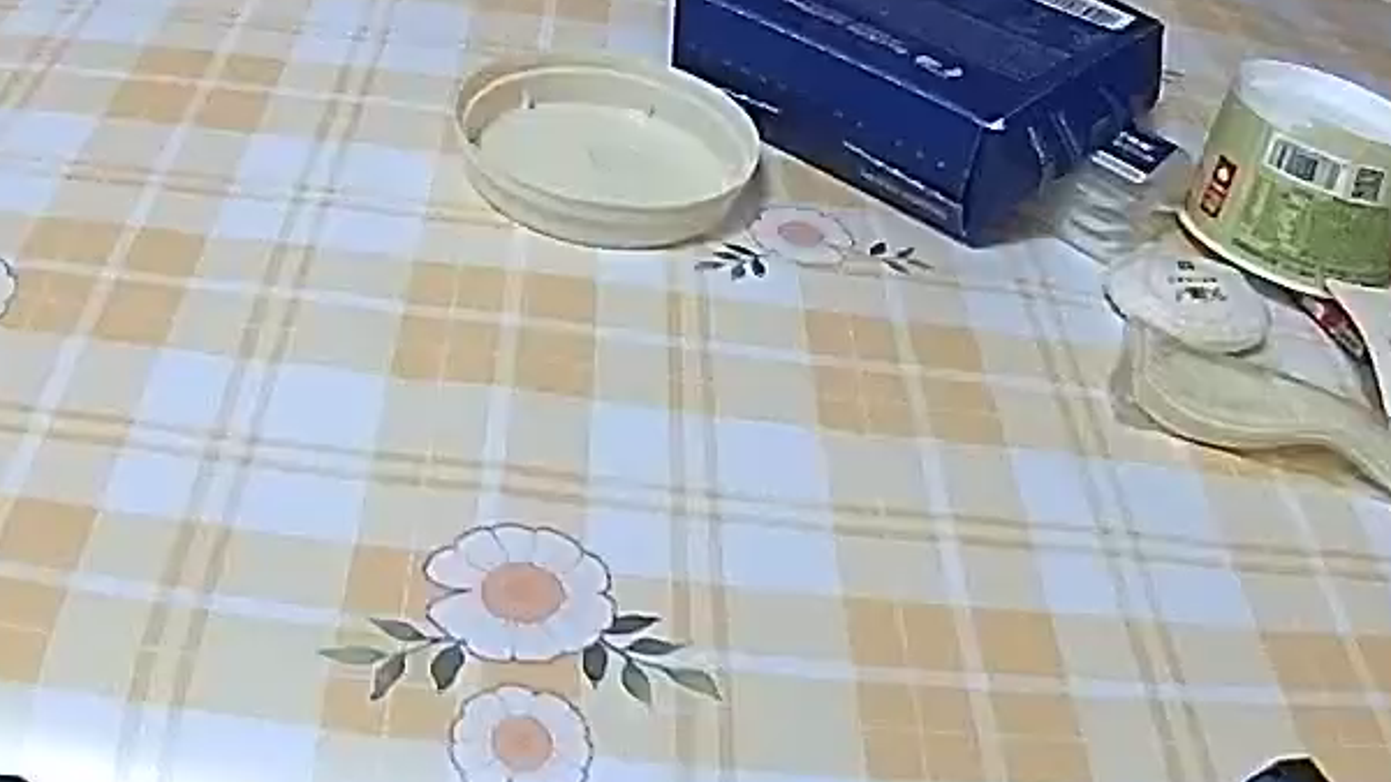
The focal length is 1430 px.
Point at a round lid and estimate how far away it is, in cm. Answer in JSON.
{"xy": [616, 153], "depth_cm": 42.9}
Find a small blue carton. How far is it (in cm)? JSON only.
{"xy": [910, 58], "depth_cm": 42.1}
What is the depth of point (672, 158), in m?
0.434
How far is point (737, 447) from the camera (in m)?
0.339
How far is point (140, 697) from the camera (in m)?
0.255
